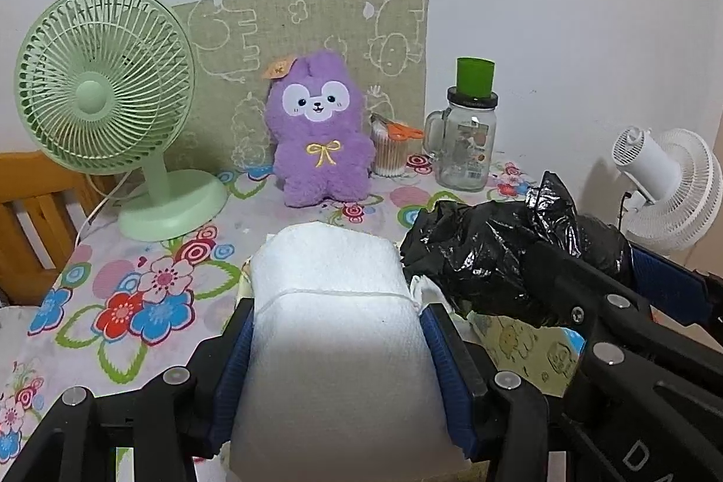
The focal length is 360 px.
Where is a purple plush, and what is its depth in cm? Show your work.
Location: (323, 157)
Opposite edges: (274, 137), (360, 122)
Size in the image = sqrt((360 - 274)**2 + (137 - 122)**2) = 87 px
Physical size ~ 11.9 cm
Depth = focal length * physical size / size in the image = 360 * 11.9 / 87 = 49.2 cm
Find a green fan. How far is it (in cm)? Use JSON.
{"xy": [105, 73], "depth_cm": 27.7}
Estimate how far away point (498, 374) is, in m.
0.076
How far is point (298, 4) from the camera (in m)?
0.469
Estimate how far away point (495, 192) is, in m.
0.504
